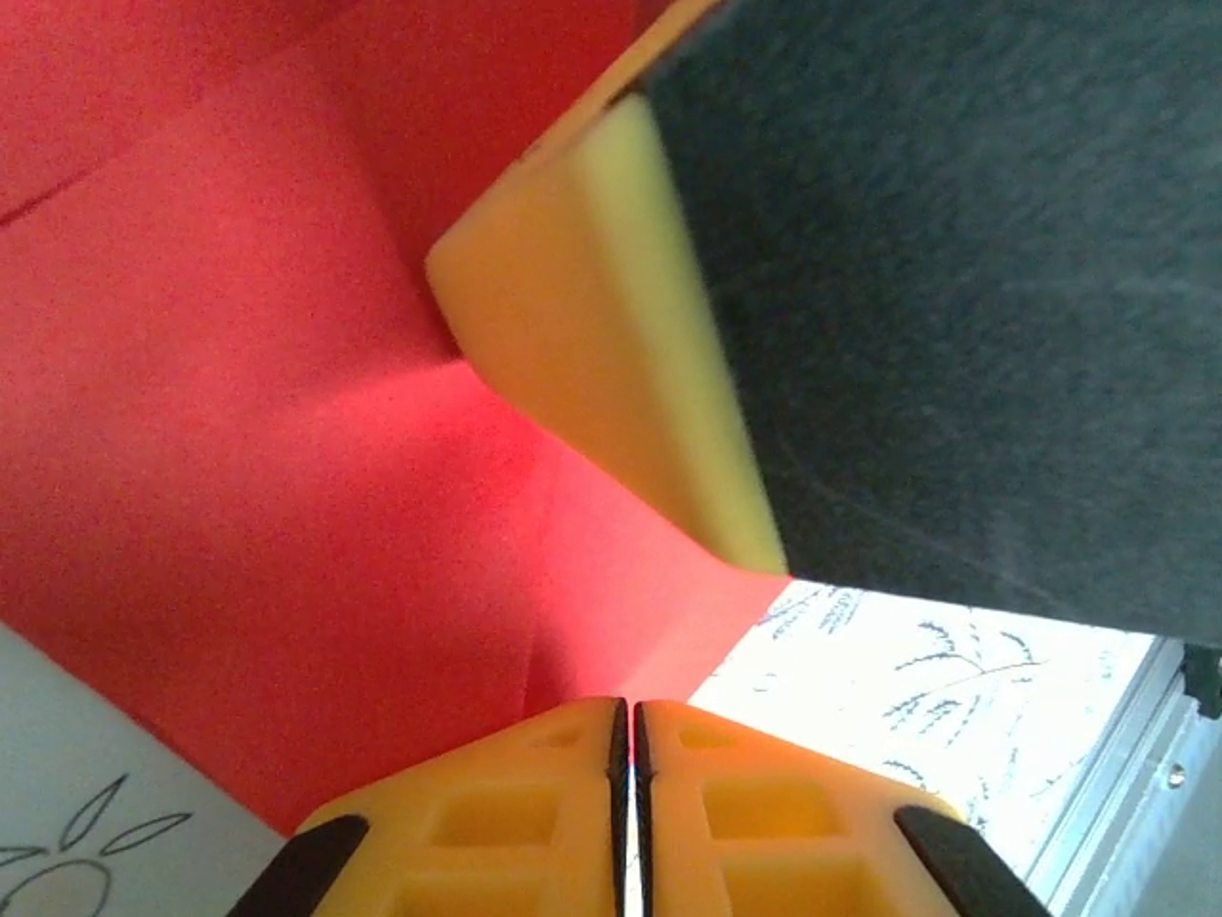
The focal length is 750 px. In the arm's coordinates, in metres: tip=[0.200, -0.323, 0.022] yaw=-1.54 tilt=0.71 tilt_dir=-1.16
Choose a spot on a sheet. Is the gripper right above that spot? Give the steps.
Sheet: pixel (247, 478)
Where the gripper would land: (592, 704)
Error right in the image ~ -0.039 m
Error up in the image ~ 0.038 m
Image right, in the arm's axes = (cos(yaw), sin(yaw)) = (cos(-1.54), sin(-1.54)) = (0.031, -1.000)
Image up, in the arm's axes = (-sin(yaw), cos(yaw)) = (1.000, 0.031)
Move = error right * image right + error up * image up = -0.039 * (0.031, -1.000) + 0.038 * (1.000, 0.031) = (0.037, 0.040) m
New position = tip + move = (0.200, -0.323) + (0.037, 0.040) = (0.237, -0.283) m
Distance to move = sqrt(0.037**2 + 0.040**2) = 0.054 m
Lined up (within 0.02 m)? 0.054 >= 0.02, so no
